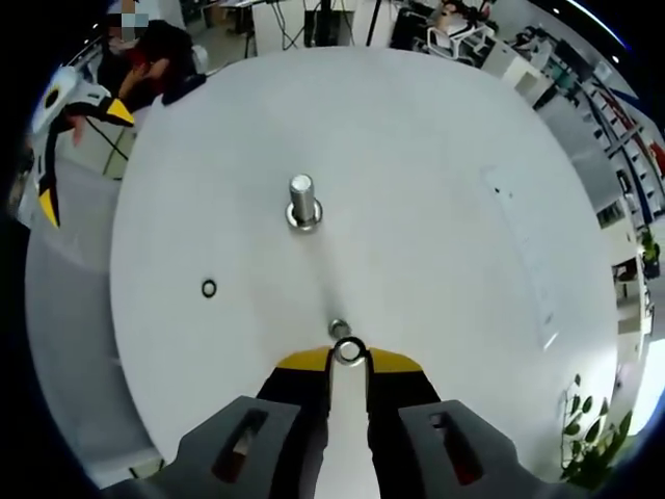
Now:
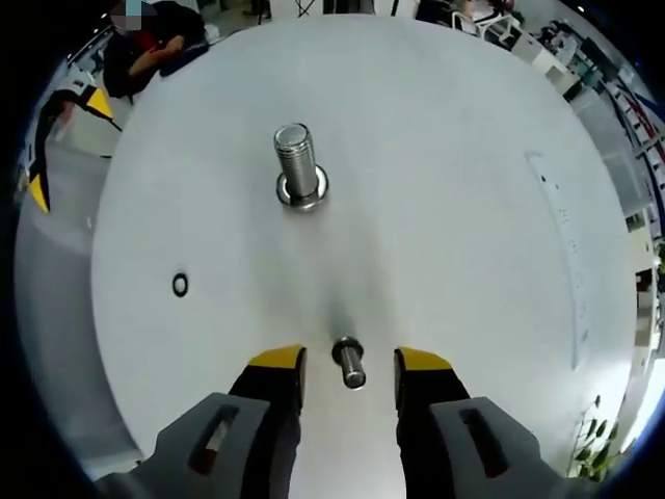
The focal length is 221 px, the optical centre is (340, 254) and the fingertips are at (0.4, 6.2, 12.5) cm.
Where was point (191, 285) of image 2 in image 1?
[218, 290]
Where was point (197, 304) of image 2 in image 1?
[225, 307]
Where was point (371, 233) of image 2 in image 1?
[355, 245]
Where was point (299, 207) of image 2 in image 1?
[302, 228]
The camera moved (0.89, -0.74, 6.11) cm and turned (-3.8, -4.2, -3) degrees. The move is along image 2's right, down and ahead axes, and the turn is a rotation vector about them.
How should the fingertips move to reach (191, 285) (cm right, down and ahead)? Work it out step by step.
Match in image 1: (218, 290)
Lens distortion: too large to triangulate
Depth ~ 14.4 cm
Right of the camera ~ -11.8 cm
Down from the camera ~ 2.4 cm
From the fingertips = (right, down, depth) - fingertips = (-11.8, 2.4, 14.4) - (0.4, 6.2, 12.5) = (-12.2, -3.8, 1.9) cm
Between the fingers? no
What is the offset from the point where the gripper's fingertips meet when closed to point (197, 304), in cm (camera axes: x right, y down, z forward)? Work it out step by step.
Match in image 1: (225, 307)
Lens distortion: too large to triangulate
Depth ~ 14.1 cm
Right of the camera ~ -11.0 cm
Down from the camera ~ 3.8 cm
From the fingertips = (right, down, depth) - fingertips = (-11.0, 3.8, 14.1) - (0.4, 6.2, 12.5) = (-11.4, -2.4, 1.6) cm
Between the fingers? no
